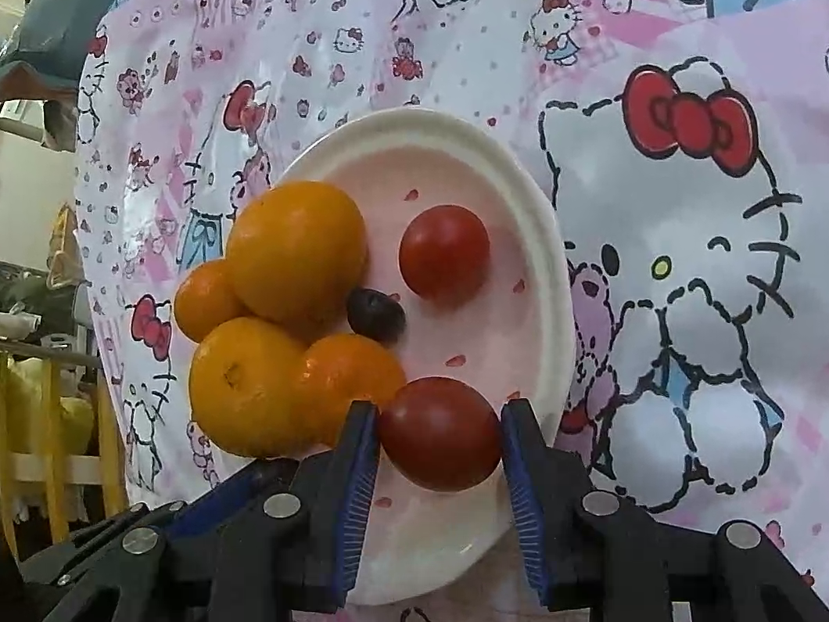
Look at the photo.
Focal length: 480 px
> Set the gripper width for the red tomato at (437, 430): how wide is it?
3 cm
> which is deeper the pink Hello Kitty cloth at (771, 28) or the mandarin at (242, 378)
the mandarin
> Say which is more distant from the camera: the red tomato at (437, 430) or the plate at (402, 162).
the plate
